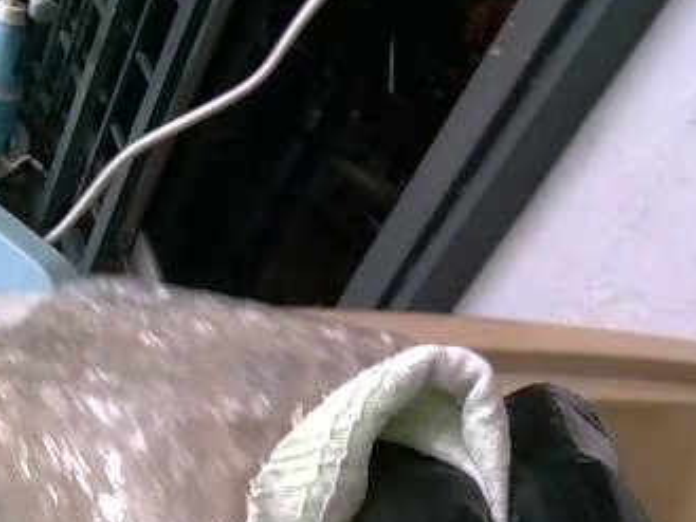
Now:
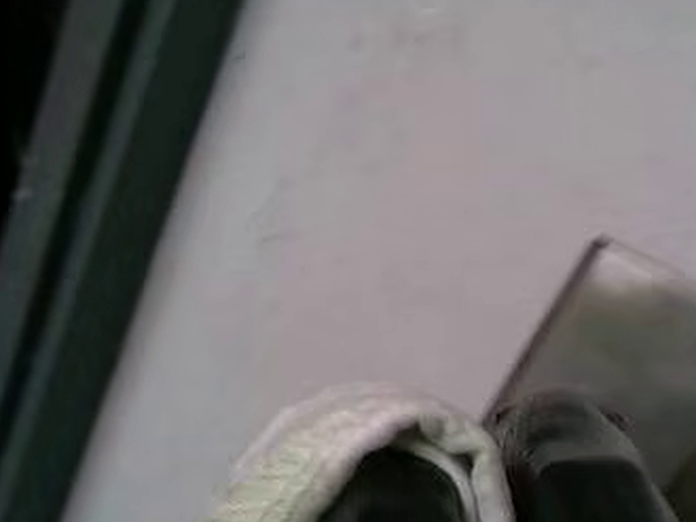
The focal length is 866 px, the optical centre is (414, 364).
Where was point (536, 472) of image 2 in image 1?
on the gripper
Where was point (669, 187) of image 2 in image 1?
out of view
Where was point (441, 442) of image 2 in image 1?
on the gripper
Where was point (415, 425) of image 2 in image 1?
on the gripper
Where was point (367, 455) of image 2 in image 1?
on the gripper
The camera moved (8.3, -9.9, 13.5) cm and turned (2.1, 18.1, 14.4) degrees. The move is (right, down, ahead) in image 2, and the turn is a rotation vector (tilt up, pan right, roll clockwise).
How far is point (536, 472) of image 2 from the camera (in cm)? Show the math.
Same point in image 1: it moves with the camera, so can't triangulate
Depth by eye ≈ 7.4 cm
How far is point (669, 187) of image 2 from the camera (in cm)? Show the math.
Same point in image 1: out of view, so can't triangulate
Depth by eye ≈ 35.0 cm
